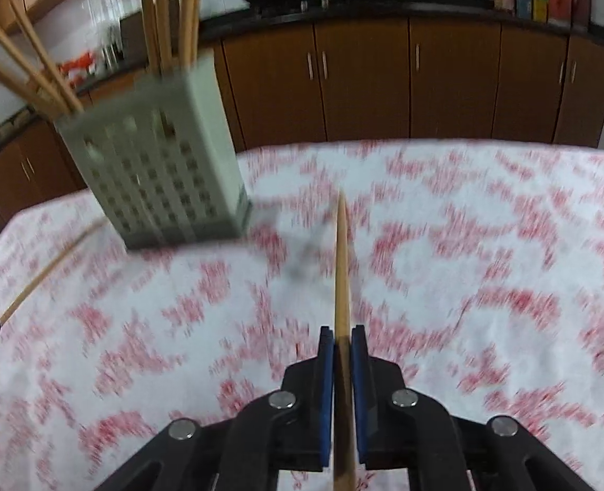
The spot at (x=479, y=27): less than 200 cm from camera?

Yes

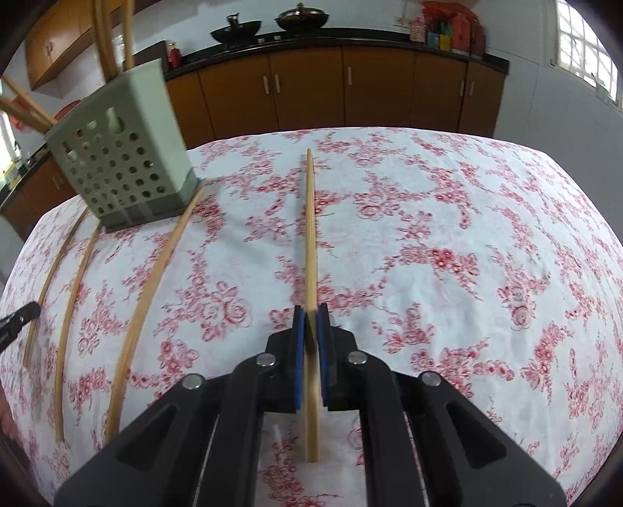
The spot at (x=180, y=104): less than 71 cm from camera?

No

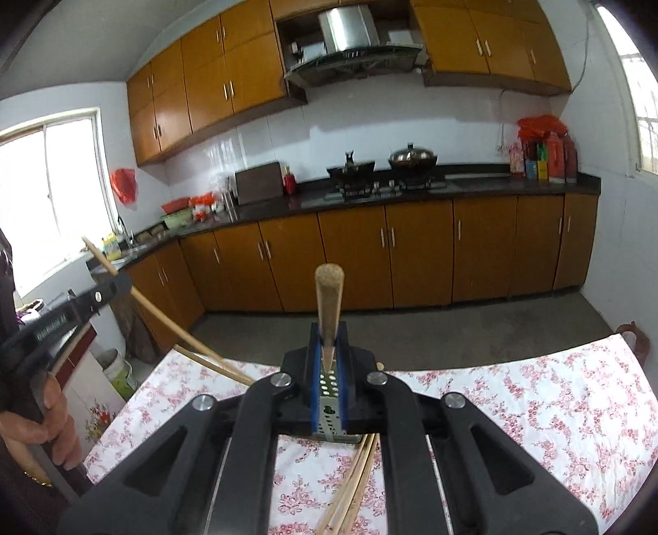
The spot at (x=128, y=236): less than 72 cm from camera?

No

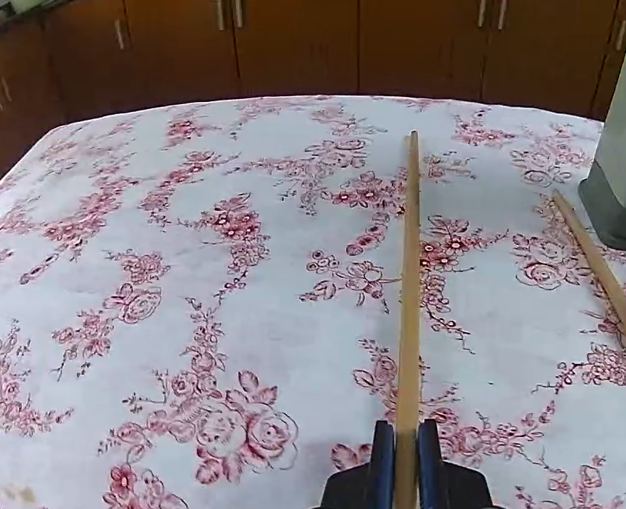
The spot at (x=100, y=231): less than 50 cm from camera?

Yes

